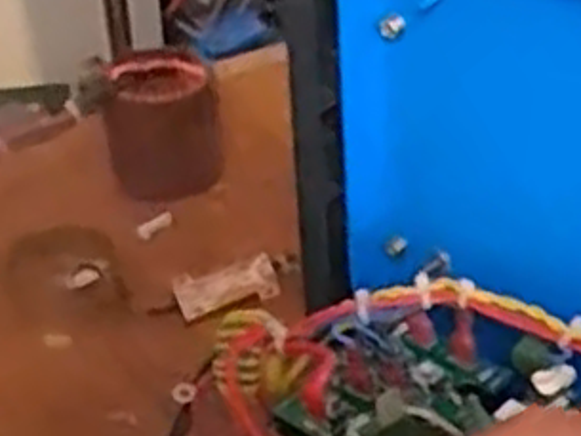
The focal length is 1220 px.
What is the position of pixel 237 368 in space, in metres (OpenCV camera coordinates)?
(-0.020, 0.056, 0.454)

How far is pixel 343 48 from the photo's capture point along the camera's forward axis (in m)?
0.452

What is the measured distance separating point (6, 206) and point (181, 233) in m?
0.103

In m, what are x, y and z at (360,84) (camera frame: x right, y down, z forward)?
(0.027, -0.052, 0.471)

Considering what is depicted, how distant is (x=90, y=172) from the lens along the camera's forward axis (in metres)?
0.683

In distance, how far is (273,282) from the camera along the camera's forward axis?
0.642m

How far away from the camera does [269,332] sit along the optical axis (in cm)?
44.9

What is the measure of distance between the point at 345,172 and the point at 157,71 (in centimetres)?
22.6

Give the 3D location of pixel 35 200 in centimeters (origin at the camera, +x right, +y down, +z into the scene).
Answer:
(-14.2, -1.0, 67.4)

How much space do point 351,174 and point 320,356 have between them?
8.5 cm

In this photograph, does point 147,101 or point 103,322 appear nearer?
point 103,322

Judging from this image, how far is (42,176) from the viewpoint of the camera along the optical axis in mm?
672

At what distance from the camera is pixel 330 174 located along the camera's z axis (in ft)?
1.689

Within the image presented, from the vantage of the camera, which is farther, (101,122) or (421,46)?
(101,122)

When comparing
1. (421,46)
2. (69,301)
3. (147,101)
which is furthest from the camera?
(147,101)

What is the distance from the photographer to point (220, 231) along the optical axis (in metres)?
0.728

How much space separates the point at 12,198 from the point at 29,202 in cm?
1.0

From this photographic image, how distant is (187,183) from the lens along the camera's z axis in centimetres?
70.3

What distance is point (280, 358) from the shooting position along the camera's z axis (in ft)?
1.495

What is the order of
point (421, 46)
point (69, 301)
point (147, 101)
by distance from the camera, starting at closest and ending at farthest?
point (421, 46) → point (69, 301) → point (147, 101)

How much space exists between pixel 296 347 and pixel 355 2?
12.9cm

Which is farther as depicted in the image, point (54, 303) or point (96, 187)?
point (96, 187)

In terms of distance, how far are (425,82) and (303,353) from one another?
0.118 meters
